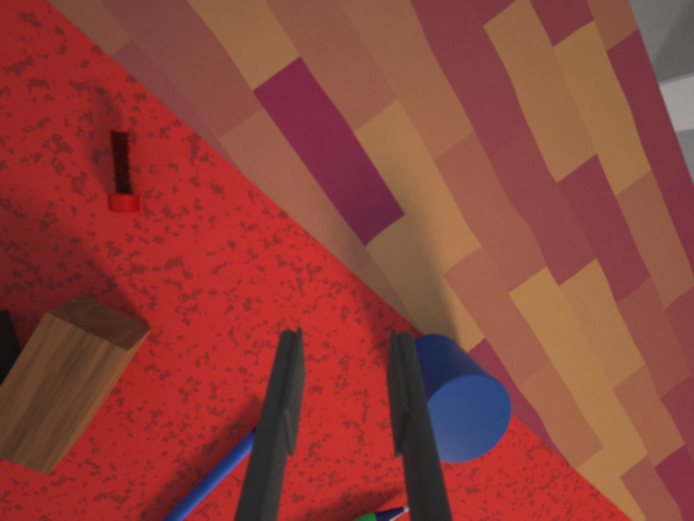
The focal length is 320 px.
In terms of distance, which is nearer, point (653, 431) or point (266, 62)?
point (266, 62)

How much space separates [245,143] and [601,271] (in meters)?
0.23

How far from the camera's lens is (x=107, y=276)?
16.1 centimetres

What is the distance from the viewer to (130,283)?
164 mm

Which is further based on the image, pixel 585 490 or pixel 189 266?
pixel 585 490

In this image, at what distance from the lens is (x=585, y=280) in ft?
0.69

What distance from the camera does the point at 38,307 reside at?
15.9 centimetres

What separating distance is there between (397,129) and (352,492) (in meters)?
0.23

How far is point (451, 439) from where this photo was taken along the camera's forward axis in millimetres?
160

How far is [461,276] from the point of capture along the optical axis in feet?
0.64

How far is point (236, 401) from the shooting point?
18.7 centimetres

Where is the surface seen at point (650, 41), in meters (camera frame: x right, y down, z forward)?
(1.056, -0.761, 1.132)

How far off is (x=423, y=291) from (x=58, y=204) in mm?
190

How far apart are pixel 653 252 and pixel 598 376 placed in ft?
0.30

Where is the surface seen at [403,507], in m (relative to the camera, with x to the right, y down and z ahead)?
(0.038, 0.164, 0.216)

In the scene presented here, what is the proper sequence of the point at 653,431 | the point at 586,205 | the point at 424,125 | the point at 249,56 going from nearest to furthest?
the point at 249,56 → the point at 424,125 → the point at 586,205 → the point at 653,431

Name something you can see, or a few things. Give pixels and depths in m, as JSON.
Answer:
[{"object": "block", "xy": [63, 380], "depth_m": 0.144}, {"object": "bolt", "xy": [123, 176], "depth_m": 0.146}, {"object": "cylinder", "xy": [461, 399], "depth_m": 0.156}, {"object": "pen", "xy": [211, 479], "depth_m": 0.186}]

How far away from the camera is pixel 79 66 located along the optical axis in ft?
0.47
